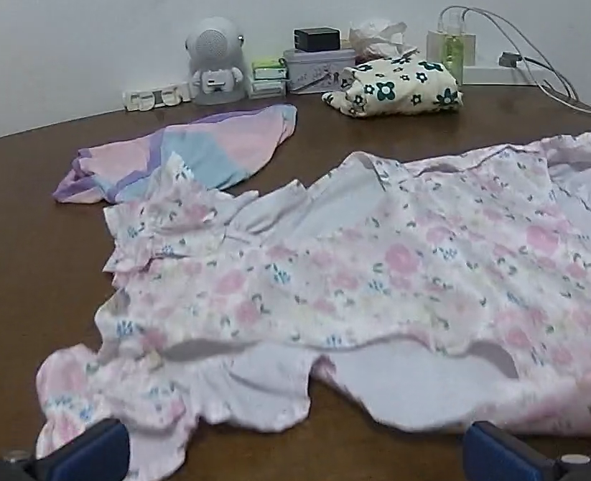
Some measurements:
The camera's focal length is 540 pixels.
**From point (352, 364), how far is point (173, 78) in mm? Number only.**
690

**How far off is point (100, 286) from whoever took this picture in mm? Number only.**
358

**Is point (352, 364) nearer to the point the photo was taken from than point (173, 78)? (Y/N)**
Y.

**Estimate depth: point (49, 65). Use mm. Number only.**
780

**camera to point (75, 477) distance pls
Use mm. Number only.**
104

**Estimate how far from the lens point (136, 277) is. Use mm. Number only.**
352

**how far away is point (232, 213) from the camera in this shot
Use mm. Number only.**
407

